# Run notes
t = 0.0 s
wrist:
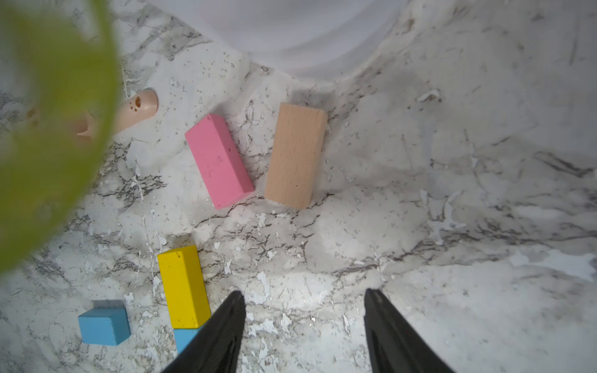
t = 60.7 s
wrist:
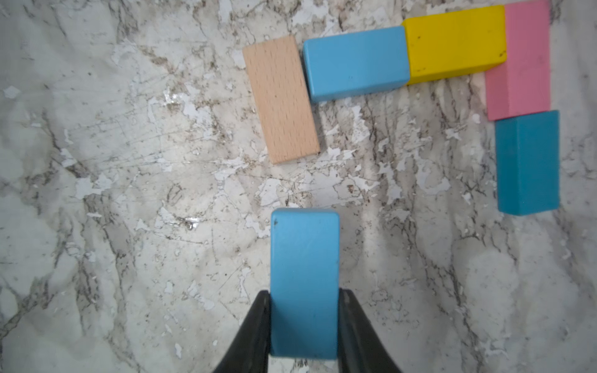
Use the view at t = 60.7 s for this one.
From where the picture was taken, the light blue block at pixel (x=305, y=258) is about 3 inches away.
